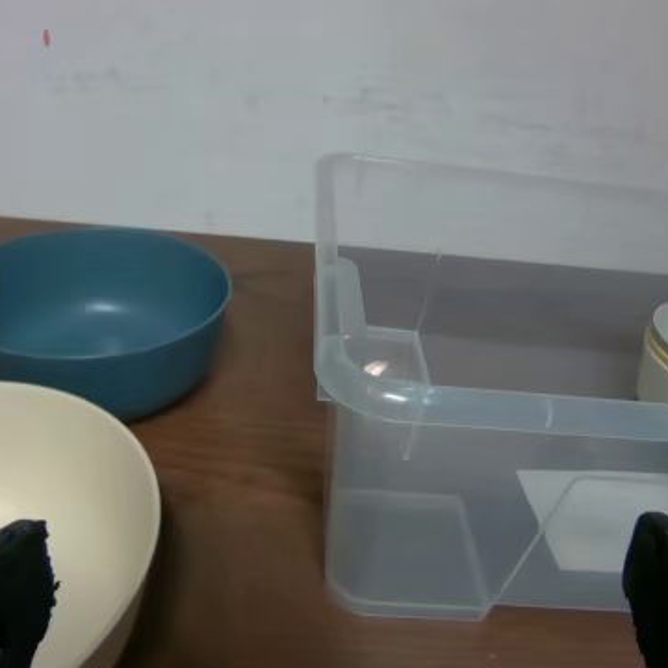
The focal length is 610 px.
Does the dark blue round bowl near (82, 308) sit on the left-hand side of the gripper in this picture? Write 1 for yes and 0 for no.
1

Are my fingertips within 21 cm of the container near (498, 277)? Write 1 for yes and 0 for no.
0

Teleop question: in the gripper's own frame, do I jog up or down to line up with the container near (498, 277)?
down

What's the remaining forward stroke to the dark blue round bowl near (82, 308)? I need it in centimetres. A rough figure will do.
33

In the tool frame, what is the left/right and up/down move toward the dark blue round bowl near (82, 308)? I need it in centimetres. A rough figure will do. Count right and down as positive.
-18, 10

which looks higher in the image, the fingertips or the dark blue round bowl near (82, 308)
the dark blue round bowl near (82, 308)

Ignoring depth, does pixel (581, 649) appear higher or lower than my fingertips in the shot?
lower

